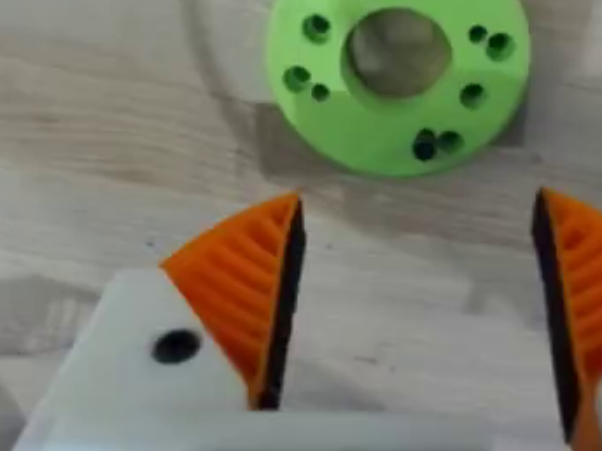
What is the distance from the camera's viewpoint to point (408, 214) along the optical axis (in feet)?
0.85

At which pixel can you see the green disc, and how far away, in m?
[396, 46], 0.222 m

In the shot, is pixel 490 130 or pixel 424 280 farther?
pixel 424 280

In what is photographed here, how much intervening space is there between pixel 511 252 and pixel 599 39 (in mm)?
94

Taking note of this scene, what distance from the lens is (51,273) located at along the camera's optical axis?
30.7cm

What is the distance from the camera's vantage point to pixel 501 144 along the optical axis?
0.776 feet

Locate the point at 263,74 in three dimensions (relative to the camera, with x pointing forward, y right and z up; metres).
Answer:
(0.240, -0.014, 0.056)

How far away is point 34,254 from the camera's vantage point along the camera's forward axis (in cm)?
30.3

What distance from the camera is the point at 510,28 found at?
195 millimetres

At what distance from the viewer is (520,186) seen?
24.4 cm

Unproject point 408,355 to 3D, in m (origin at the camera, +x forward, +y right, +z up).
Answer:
(0.300, 0.051, -0.061)

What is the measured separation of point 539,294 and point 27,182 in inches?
8.68

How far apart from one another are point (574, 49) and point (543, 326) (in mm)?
127

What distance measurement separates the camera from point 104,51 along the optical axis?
0.812 ft

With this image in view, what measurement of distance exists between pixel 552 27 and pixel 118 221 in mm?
192

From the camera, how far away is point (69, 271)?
0.31 m

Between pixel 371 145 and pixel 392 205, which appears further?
pixel 392 205

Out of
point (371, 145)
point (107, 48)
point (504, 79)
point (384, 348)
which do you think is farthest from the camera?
point (384, 348)
